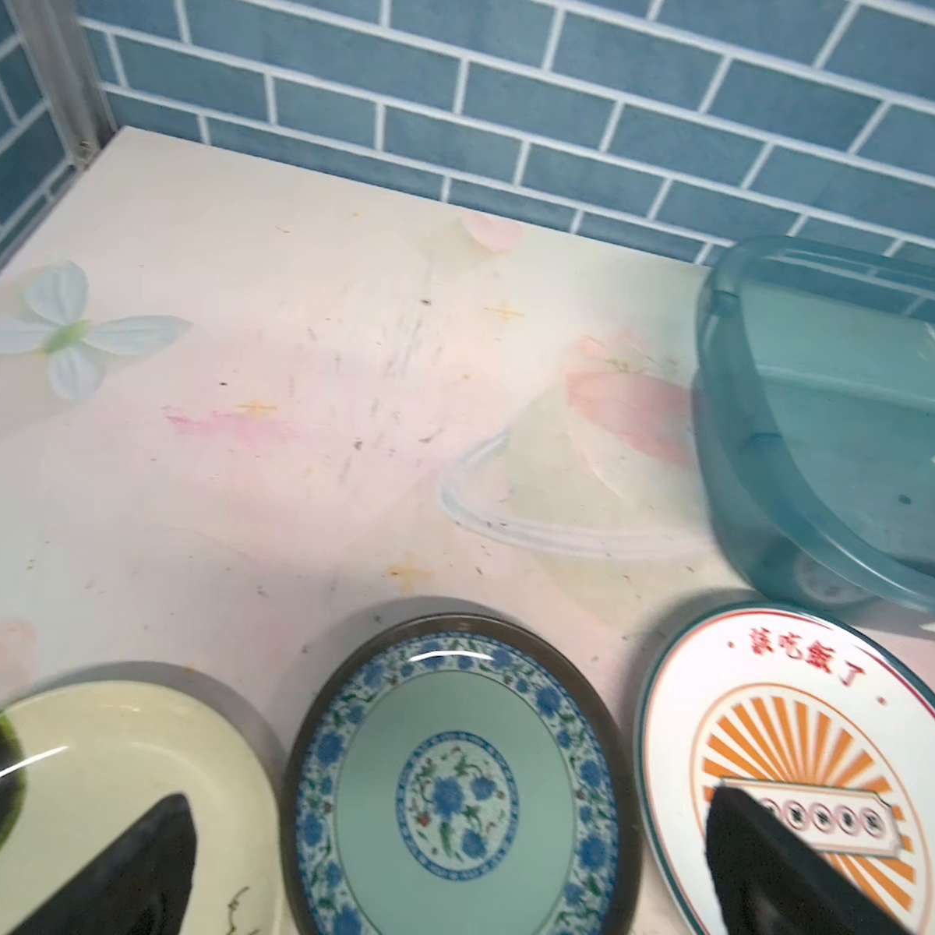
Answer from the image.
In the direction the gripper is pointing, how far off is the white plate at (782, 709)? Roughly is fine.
approx. 6 in

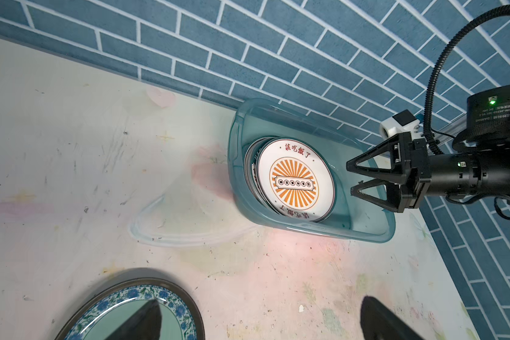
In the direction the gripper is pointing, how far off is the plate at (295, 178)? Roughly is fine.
approx. 12 in

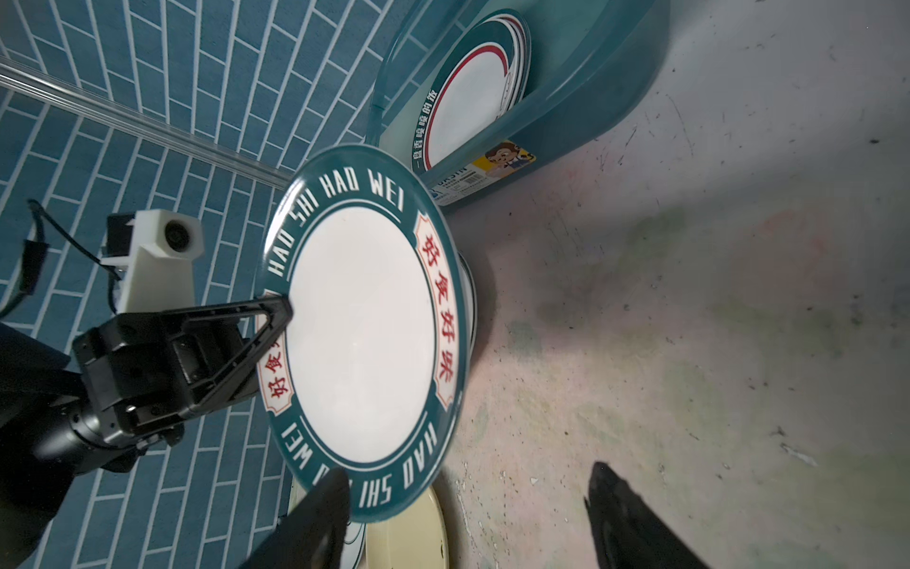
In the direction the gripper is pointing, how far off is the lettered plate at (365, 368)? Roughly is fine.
approx. 3 in

